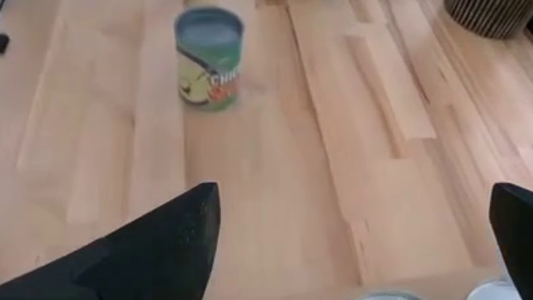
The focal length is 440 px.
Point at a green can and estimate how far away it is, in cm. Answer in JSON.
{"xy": [209, 27], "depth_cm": 41.6}
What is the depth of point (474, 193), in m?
0.45
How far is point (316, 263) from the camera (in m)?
0.37
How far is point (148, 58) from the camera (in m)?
0.48
